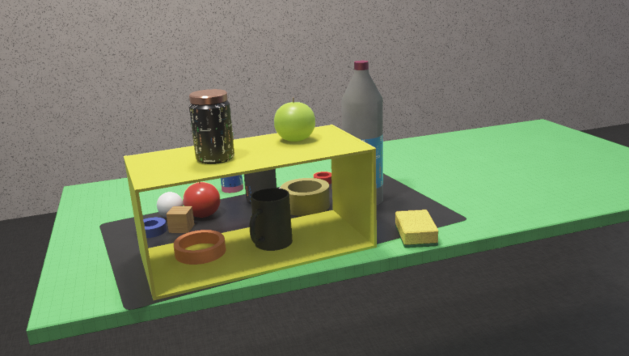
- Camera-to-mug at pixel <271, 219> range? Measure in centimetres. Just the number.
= 106.3
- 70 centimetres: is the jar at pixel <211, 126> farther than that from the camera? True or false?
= True
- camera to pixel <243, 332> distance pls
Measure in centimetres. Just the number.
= 229.7
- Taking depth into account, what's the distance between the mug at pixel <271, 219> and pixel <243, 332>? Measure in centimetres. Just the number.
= 136.0
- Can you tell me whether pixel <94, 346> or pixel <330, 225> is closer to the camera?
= pixel <330, 225>
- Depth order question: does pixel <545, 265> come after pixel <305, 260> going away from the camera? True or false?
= True
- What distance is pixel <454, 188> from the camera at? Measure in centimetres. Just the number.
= 135.6
